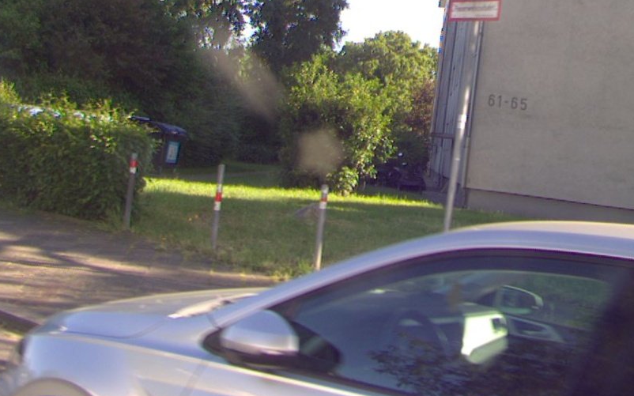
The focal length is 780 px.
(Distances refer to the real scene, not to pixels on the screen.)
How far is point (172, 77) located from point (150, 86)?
1365 millimetres

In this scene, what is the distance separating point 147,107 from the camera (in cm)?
2415

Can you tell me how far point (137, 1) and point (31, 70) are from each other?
3.87 metres

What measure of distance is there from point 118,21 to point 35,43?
2265 millimetres

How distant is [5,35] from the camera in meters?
22.2

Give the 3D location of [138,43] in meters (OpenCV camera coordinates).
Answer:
(-5.02, -4.26, 22.91)

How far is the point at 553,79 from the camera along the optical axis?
19.7 meters

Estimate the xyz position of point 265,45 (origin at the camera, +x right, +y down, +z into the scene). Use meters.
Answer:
(-2.91, -8.57, 45.87)

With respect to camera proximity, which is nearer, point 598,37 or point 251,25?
point 598,37

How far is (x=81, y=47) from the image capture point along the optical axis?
71.4ft

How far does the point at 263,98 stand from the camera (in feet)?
142

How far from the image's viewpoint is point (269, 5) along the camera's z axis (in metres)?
45.0

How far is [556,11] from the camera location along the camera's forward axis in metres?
19.6

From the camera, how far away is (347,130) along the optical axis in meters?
19.2

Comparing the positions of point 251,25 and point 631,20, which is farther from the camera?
point 251,25

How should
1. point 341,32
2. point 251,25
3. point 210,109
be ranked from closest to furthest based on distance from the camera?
point 210,109 → point 251,25 → point 341,32

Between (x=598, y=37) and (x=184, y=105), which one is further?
(x=184, y=105)

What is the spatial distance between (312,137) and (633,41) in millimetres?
8730

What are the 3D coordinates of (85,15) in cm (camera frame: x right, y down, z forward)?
(-634, -490, 2242)

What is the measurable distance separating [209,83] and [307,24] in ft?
69.9

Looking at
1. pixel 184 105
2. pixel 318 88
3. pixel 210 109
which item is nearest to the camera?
pixel 318 88

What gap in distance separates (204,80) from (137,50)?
5701 mm

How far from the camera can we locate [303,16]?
57133mm
